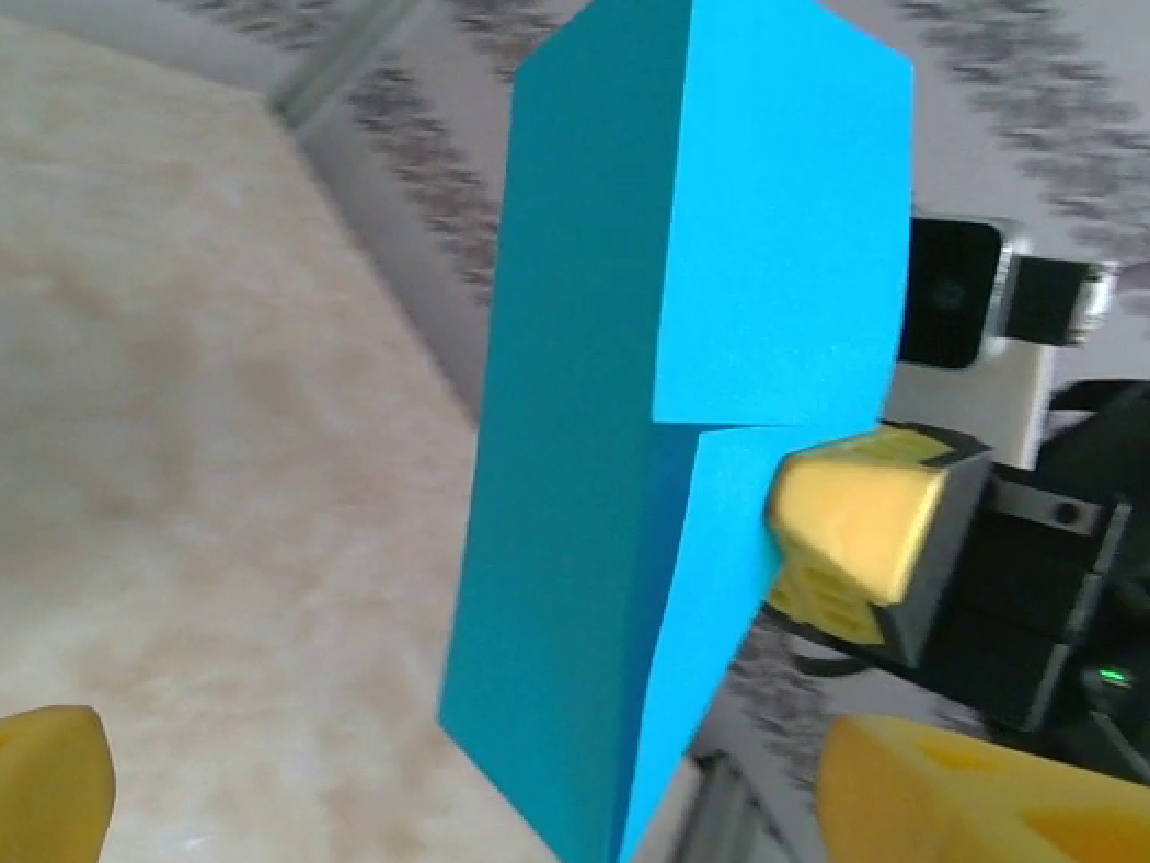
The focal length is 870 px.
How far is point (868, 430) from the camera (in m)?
0.216
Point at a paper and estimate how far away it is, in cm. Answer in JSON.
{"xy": [697, 314], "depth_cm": 16.8}
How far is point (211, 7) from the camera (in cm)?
69.3
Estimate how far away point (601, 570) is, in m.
0.172
